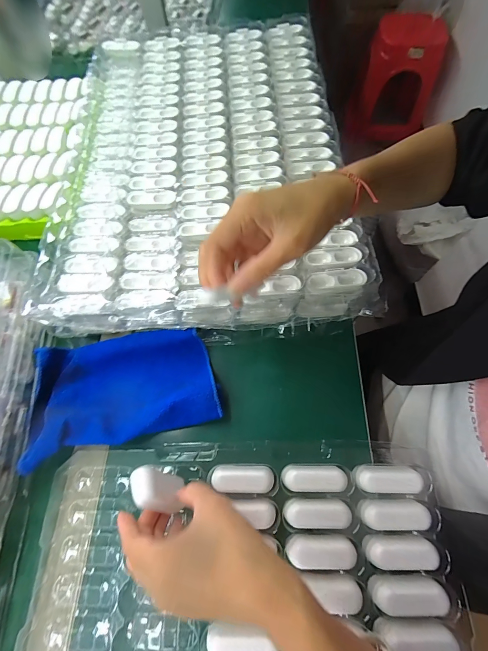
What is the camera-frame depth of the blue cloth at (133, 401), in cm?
33.7
